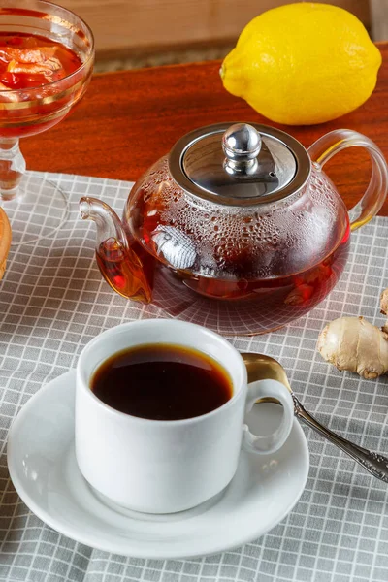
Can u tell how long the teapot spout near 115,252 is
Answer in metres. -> 0.070
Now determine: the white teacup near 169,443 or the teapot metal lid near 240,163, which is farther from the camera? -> teapot metal lid
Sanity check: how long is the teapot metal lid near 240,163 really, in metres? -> 0.078
